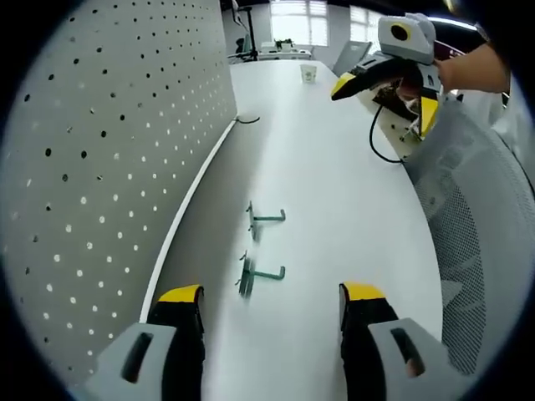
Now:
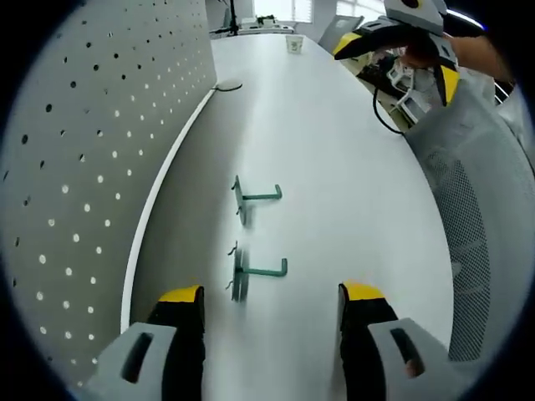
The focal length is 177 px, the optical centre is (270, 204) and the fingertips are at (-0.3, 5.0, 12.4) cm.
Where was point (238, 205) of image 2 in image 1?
[250, 224]
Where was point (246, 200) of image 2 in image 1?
[256, 221]
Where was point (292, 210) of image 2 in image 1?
[293, 230]
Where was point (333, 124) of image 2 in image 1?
[336, 157]
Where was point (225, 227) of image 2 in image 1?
[239, 242]
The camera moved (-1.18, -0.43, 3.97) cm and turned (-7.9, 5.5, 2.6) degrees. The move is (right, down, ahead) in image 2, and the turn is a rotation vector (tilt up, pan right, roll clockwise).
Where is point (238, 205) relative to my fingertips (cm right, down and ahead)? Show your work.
Match in image 1: (250, 224)
Lens distortion: small
Corrected for the turn = (250, 224) rotated by (7.9, -5.5, -2.6) degrees = (233, 201)
Shift in x = 233 - 238 = -5 px, too small to triangulate
Depth ≈ 14.8 cm
Right of the camera = (x - centre x) * depth / focal length = (238 - 270) * 14.8 / 177 = -2.7 cm
Down from the camera = (y - centre y) * depth / focal length = (205 - 204) * 14.8 / 177 = 0.1 cm
From the fingertips = (right, down, depth) - fingertips = (-2.7, 0.1, 14.8) - (-0.3, 5.0, 12.4) = (-2.4, -4.9, 2.4) cm
Is that point where the fingertips would close? no
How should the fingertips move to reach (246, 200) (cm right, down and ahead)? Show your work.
Match in image 1: (256, 221)
Lens distortion: small
Corrected for the turn = (256, 221) rotated by (7.9, -5.5, -2.6) degrees = (239, 198)
Shift in x = 239 - 246 = -7 px, too small to triangulate
Depth ≈ 16.5 cm
Right of the camera = (x - centre x) * depth / focal length = (246 - 270) * 16.5 / 177 = -2.2 cm
Down from the camera = (y - centre y) * depth / focal length = (200 - 204) * 16.5 / 177 = -0.4 cm
From the fingertips = (right, down, depth) - fingertips = (-2.2, -0.4, 16.5) - (-0.3, 5.0, 12.4) = (-1.9, -5.4, 4.1) cm
Is that point where the fingertips would close? no
